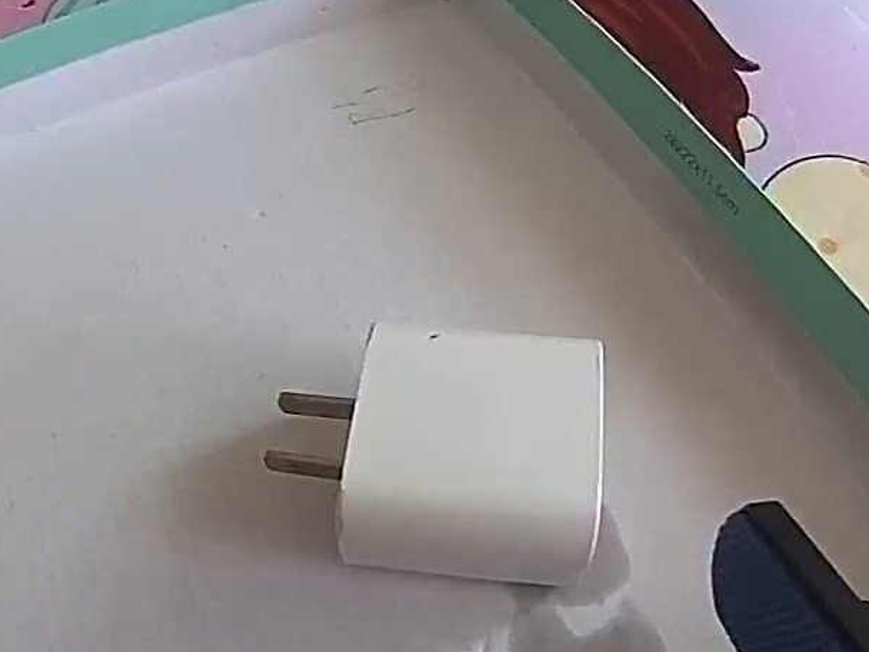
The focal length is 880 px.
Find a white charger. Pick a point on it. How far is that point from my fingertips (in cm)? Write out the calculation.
Where the fingertips would meet: at (347, 490), depth ≈ 12.9 cm
White charger: at (470, 466), depth ≈ 13.6 cm
Forward = object depth − fingertip depth = 13.6 − 12.9 = 0.7 cm
Right of the fingertips ≈ 2.0 cm
Down from the fingertips ≈ -0.2 cm
Distance = √(forward² + right² + down²) = √(0.7² + 2.0² + (-0.2)²) = 2.1 cm
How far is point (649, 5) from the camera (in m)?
0.25
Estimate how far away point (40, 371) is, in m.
0.19
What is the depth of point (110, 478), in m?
0.17
